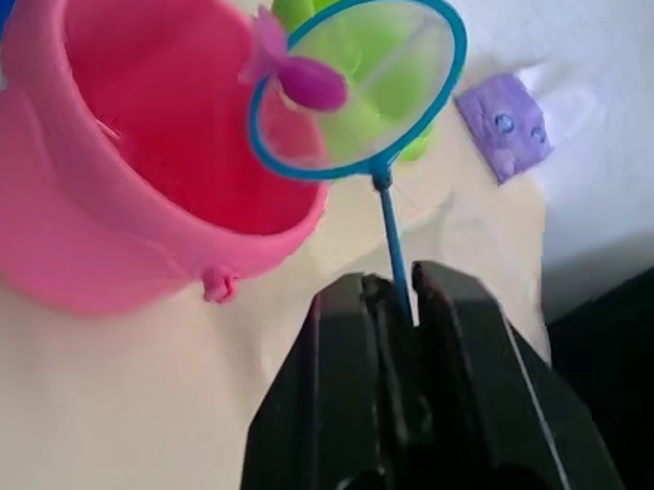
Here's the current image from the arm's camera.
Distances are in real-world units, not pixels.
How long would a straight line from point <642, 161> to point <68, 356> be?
About 79.1 centimetres apart.
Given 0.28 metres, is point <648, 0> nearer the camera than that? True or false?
false
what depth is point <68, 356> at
It's about 22.2 centimetres away.
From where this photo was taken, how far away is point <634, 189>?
Point <634, 189> sits about 80.4 centimetres away.
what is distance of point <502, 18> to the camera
It's about 74.3 centimetres away.
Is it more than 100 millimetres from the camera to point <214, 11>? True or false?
true
